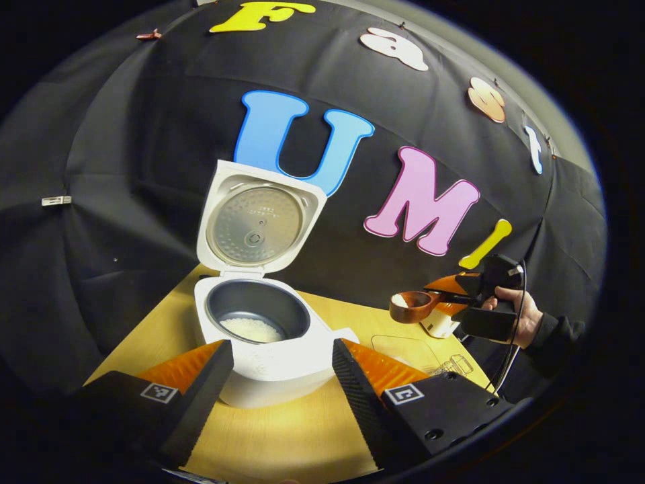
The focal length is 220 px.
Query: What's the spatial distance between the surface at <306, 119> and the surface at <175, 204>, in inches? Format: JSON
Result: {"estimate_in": 17.2}
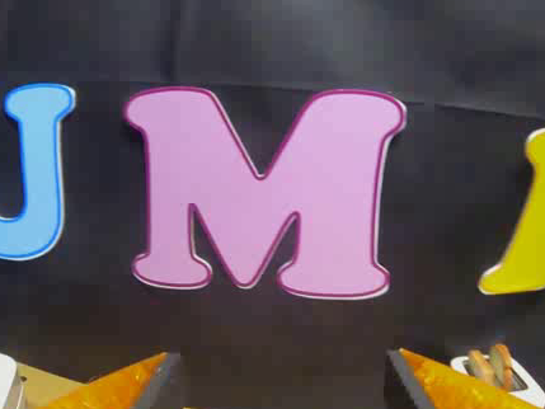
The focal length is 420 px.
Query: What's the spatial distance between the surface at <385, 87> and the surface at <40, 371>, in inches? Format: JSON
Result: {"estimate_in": 34.6}
